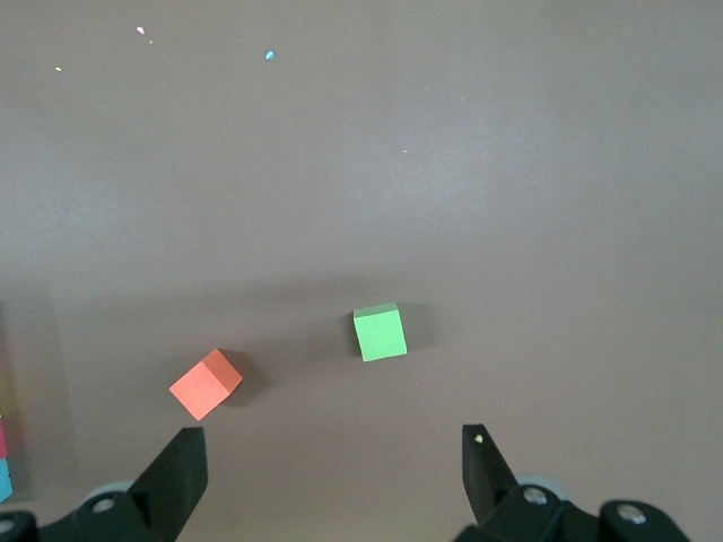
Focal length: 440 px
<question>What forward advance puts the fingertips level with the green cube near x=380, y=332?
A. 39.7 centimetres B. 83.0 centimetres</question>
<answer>A</answer>
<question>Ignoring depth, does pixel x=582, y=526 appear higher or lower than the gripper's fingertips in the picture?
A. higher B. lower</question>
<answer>B</answer>
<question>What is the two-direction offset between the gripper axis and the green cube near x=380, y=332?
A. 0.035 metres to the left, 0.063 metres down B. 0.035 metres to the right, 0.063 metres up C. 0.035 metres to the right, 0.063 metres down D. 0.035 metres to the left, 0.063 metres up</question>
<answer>C</answer>
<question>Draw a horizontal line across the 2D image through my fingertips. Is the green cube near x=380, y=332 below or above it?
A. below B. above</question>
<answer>B</answer>
